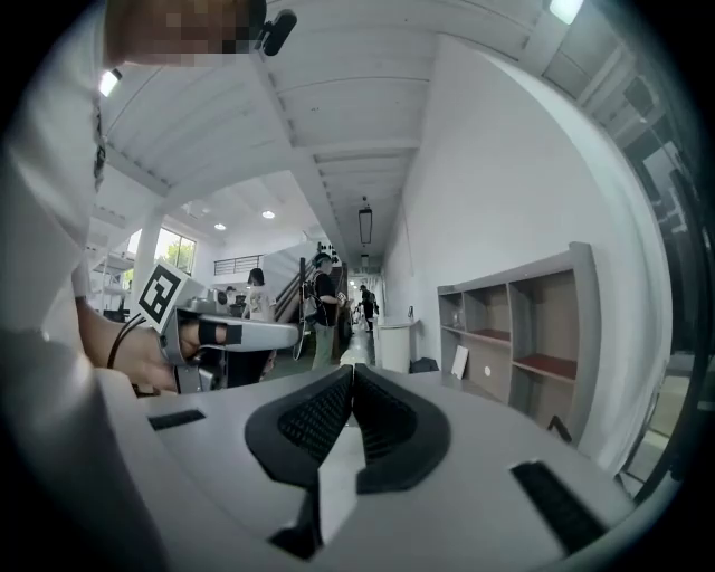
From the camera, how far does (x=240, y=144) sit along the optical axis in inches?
51.34

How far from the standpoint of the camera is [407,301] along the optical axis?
8.416 feet

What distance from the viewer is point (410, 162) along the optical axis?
1.798m

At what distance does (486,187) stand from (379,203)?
2312 millimetres

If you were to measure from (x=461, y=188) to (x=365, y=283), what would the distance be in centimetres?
499.7

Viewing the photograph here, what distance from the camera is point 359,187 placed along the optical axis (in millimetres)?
2332

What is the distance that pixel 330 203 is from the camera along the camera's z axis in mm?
2670

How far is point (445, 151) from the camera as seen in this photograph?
97.2 cm

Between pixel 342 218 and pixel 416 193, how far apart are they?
1.763m

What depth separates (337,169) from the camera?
1953mm

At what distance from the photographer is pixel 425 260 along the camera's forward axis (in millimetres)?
1724

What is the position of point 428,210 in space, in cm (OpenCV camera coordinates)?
(66.5, -67.1, 148.6)

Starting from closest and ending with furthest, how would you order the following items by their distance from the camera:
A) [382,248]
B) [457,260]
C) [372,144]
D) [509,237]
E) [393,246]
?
[509,237], [457,260], [372,144], [393,246], [382,248]

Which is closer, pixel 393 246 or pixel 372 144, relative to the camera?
pixel 372 144

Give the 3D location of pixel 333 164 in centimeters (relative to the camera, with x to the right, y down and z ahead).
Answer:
(-32.2, -145.2, 186.2)

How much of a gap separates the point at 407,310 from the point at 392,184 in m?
1.923

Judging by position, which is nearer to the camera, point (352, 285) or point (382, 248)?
point (382, 248)
